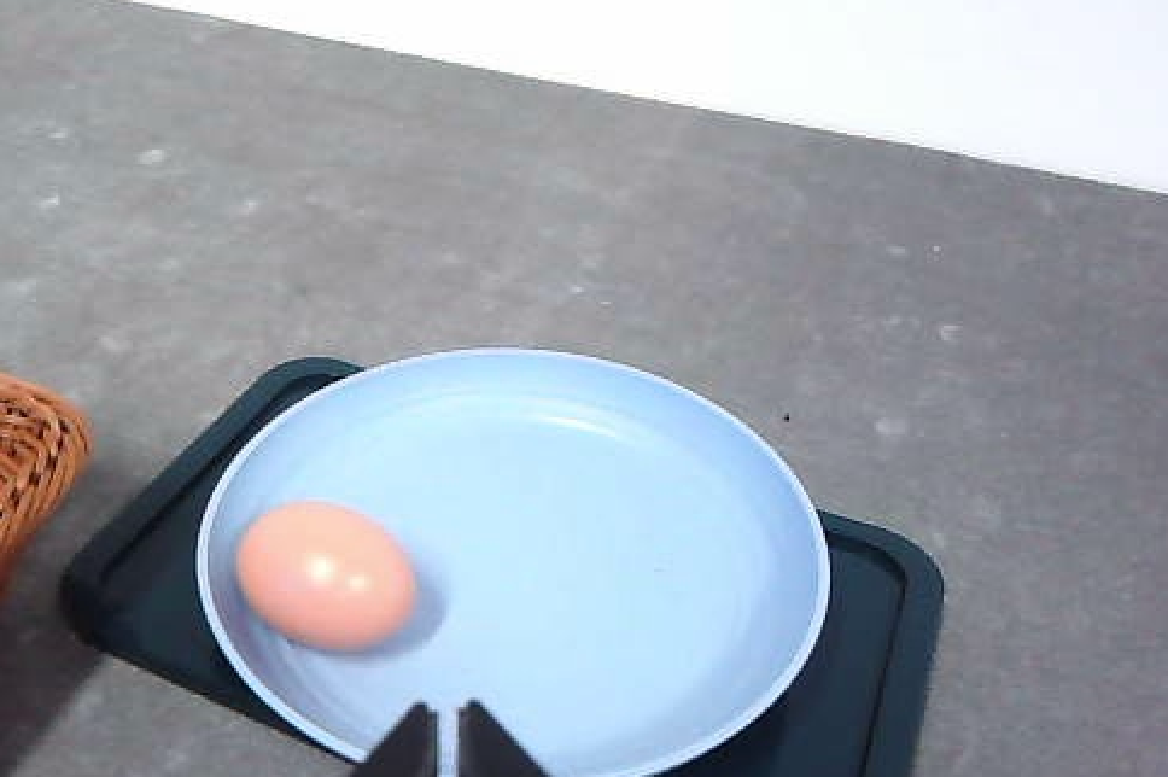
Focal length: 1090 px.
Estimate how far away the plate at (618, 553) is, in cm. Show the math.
Real span ~ 19.4 cm
Edges: (198, 562), (828, 575)
Apparent span = sqrt((828 - 198)**2 + (575 - 562)**2) = 630 px
Depth = focal length * real span / apparent span = 1090 * 19.4 / 630 = 33.6 cm
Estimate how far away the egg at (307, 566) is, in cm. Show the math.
Real span ~ 5.6 cm
Edges: (244, 535), (408, 617)
Apparent span = sqrt((408 - 244)**2 + (617 - 535)**2) = 183 px
Depth = focal length * real span / apparent span = 1090 * 5.6 / 183 = 33.4 cm
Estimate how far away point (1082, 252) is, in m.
0.560
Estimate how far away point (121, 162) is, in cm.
60.7
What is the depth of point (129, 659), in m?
0.347
